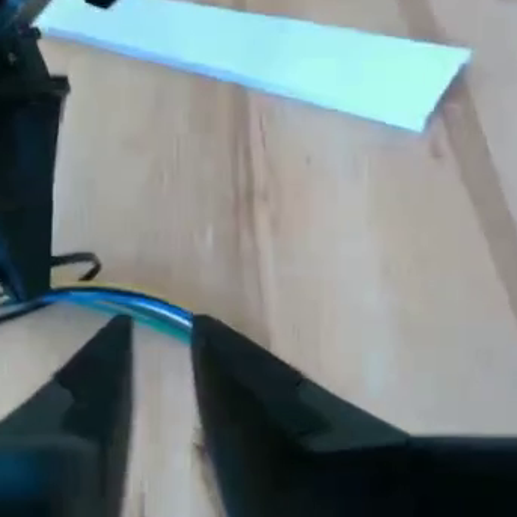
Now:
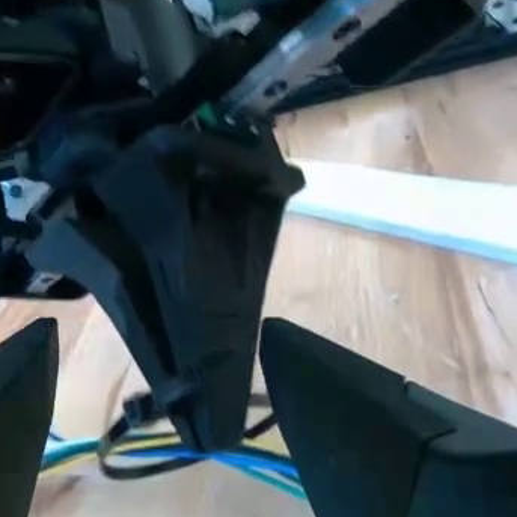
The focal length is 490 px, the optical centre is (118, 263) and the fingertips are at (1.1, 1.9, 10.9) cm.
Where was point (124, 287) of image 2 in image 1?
out of view
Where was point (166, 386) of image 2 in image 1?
out of view
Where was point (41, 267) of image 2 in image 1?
out of view
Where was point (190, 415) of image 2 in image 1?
[7, 280]
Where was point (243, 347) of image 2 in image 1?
[39, 227]
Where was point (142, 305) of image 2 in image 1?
out of view
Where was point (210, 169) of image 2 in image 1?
out of view
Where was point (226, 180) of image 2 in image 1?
out of view
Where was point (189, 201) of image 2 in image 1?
out of view
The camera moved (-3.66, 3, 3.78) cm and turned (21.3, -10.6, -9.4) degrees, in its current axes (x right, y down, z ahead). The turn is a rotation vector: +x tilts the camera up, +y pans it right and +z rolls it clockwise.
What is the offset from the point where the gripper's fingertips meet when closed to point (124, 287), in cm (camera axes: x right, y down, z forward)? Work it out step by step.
Match in image 1: out of view, so can't triangulate
Depth ~ 13.1 cm
Right of the camera = (x - centre x) * depth / focal length = (124 - 118) * 13.1 / 490 = 0.2 cm
Down from the camera = (y - centre y) * depth / focal length = (287 - 263) * 13.1 / 490 = 0.6 cm
Offset = (right, down, depth) - fingertips = (0.2, 0.6, 13.1) - (1.1, 1.9, 10.9) = (-0.9, -1.3, 2.2) cm
Between the fingers? no
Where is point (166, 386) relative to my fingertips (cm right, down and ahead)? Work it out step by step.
Match in image 1: out of view, so can't triangulate
Depth ~ 12.6 cm
Right of the camera = (x - centre x) * depth / focal length = (166 - 118) * 12.6 / 490 = 1.2 cm
Down from the camera = (y - centre y) * depth / focal length = (386 - 263) * 12.6 / 490 = 3.2 cm
Offset = (right, down, depth) - fingertips = (1.2, 3.2, 12.6) - (1.1, 1.9, 10.9) = (0.1, 1.3, 1.7) cm
Between the fingers? no
